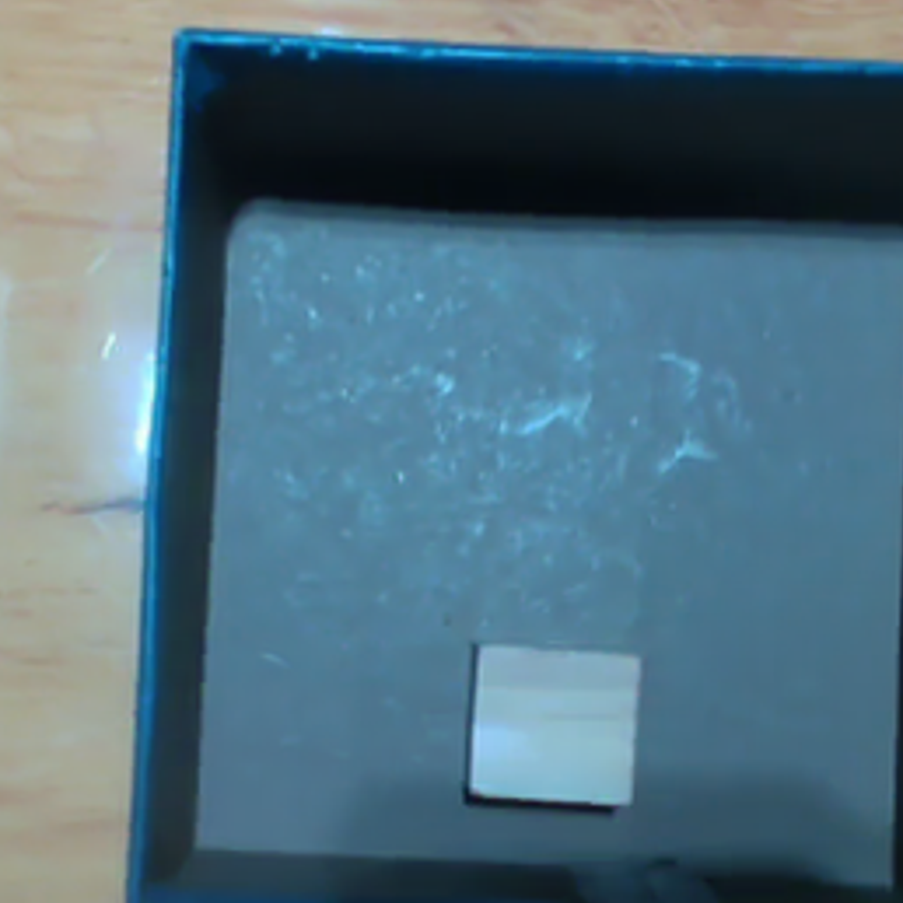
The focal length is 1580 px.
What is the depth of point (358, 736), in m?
0.321
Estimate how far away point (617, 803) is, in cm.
28.9
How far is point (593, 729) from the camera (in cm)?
29.0
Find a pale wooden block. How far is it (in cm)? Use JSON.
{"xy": [554, 698], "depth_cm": 29.0}
